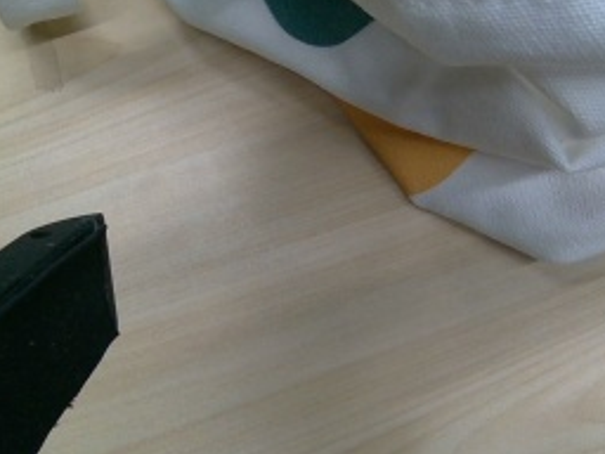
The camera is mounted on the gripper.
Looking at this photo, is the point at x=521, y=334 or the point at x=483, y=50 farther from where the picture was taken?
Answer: The point at x=521, y=334
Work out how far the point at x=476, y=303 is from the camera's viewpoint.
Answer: 15.8 centimeters
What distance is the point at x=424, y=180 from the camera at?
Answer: 15.7 centimeters
